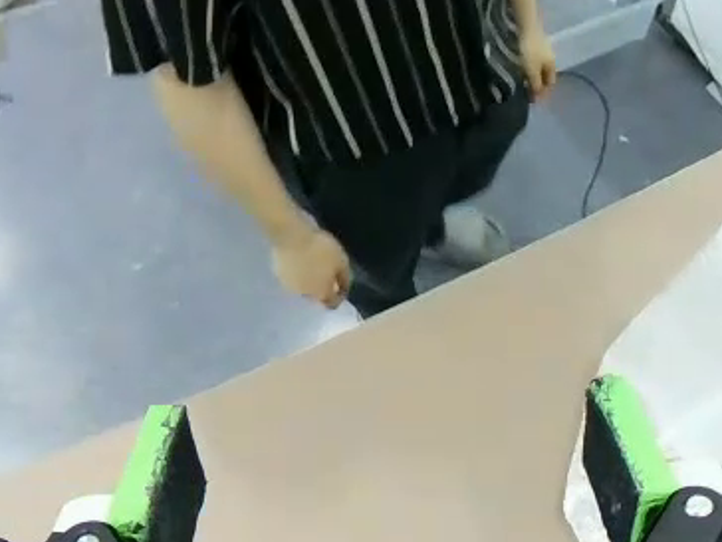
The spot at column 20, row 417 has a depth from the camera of 156 centimeters.
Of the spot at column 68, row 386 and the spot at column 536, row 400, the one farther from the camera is the spot at column 68, row 386.
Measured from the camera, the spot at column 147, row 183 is 184 centimeters away.
